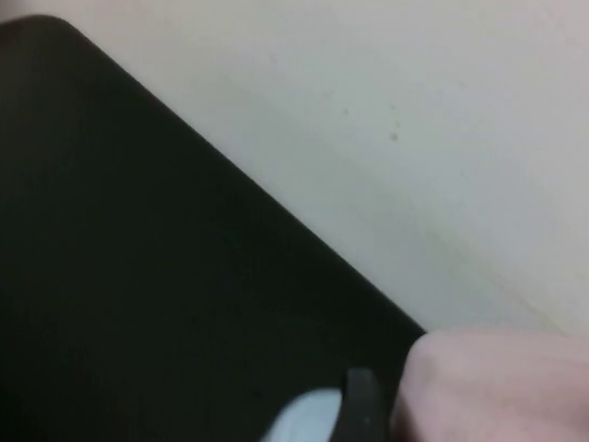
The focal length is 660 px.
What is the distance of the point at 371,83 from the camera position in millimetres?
341

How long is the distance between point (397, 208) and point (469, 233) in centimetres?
4.7

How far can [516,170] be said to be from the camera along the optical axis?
303mm

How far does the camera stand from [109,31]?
508mm

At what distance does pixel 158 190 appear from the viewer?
480 millimetres

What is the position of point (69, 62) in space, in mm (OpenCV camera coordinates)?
(-187, -131, 555)

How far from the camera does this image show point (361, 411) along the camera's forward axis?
94 mm

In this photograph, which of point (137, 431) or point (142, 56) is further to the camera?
point (142, 56)

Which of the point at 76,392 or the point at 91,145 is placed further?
the point at 91,145

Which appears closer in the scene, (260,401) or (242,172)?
(260,401)

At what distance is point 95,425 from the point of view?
0.357m

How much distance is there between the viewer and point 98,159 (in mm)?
489

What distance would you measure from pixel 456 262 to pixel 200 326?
16.2 centimetres

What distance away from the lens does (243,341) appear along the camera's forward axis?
410 mm

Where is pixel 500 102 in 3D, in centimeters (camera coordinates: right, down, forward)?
(9.1, -5.3, 29.5)

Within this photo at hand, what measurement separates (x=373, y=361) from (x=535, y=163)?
0.586 ft

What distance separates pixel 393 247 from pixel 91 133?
0.255 metres
